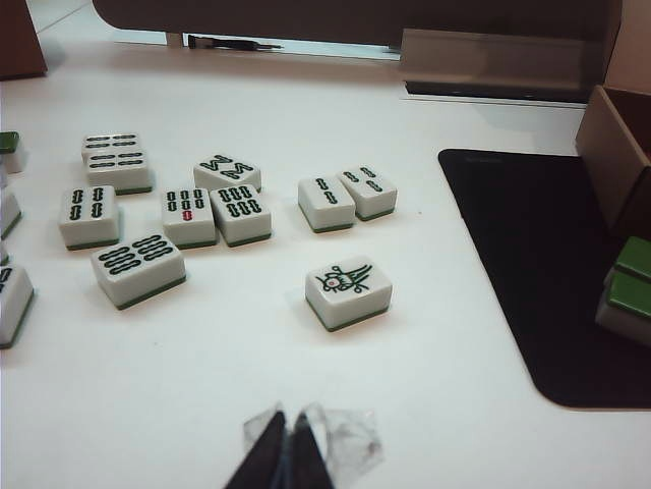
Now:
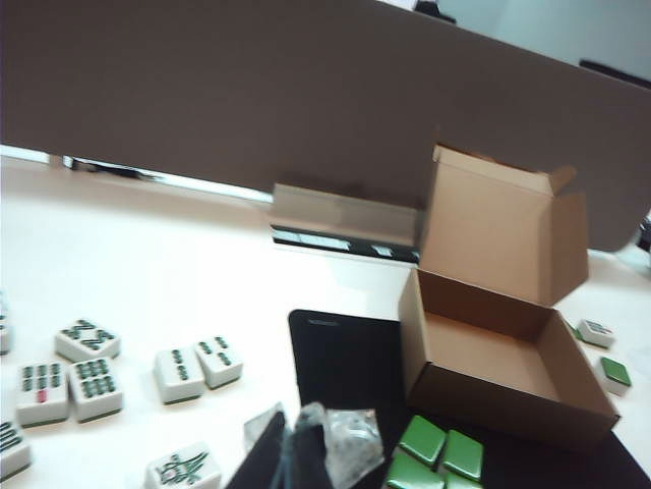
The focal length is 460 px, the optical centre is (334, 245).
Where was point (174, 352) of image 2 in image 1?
[318, 181]
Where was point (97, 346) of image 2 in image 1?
[237, 176]
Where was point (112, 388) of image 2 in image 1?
[258, 209]
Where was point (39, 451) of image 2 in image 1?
[192, 268]
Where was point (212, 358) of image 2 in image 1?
[360, 185]
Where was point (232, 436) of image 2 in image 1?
[396, 261]
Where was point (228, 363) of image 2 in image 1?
[380, 189]
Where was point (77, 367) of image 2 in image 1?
[220, 192]
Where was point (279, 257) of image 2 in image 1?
[417, 106]
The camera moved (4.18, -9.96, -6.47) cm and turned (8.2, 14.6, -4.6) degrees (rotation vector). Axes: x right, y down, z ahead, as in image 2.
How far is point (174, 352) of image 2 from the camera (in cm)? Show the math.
Match in image 1: (318, 181)
Lens distortion: small
Without the rotation = (318, 181) rotated by (-8.2, -14.6, 4.6) degrees = (200, 240)
Parallax in y = 240 - 352 = -112 px
Pixels from centre = 240 - 245 = -5 px
Depth = (focal length * move down - pixels from centre * move ahead) / parallax = (460 * (-9.96) - (-5) * (-6.47)) / (-112) = (-4581.6 - 32.35) / (-112) = -4613.95 / (-112) = 41.2 cm
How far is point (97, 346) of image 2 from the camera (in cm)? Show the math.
Match in image 1: (237, 176)
Lens distortion: small
Without the rotation = (237, 176) rotated by (-8.2, -14.6, 4.6) degrees = (111, 226)
Parallax in y = 226 - 346 = -120 px
Pixels from centre = 226 - 245 = -19 px
Depth = (focal length * move down - pixels from centre * move ahead) / parallax = (460 * (-9.96) - (-19) * (-6.47)) / (-120) = (-4581.6 - 122.93) / (-120) = -4704.53 / (-120) = 39.2 cm
